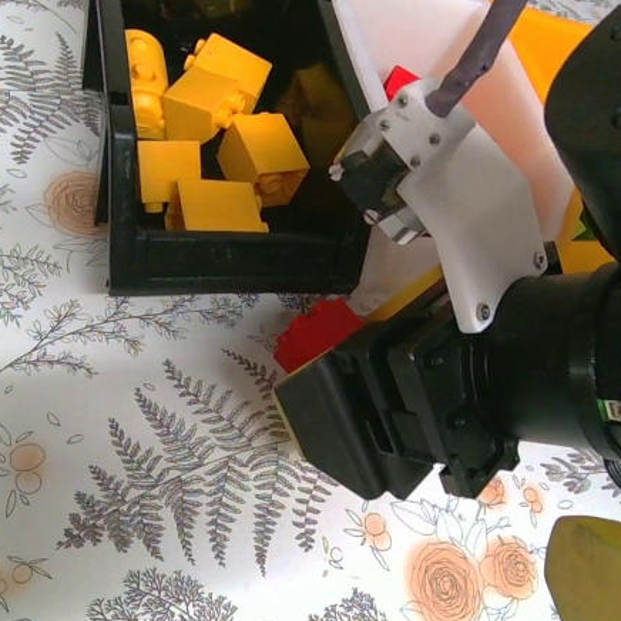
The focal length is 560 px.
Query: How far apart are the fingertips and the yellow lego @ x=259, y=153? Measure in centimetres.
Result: Approx. 23.0 centimetres.
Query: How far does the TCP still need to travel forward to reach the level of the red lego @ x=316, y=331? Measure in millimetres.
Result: Approx. 162 millimetres.
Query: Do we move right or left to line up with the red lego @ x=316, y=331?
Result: Right.
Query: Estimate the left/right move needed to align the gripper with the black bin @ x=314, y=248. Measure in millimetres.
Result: Right 22 millimetres.
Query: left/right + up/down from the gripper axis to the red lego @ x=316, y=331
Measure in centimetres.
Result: Right 2.4 centimetres, down 3.4 centimetres.
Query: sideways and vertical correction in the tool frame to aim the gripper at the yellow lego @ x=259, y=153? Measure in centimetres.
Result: Left 0.3 centimetres, up 3.5 centimetres.
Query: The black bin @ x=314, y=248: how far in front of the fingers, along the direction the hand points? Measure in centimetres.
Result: Approx. 17.9 centimetres.
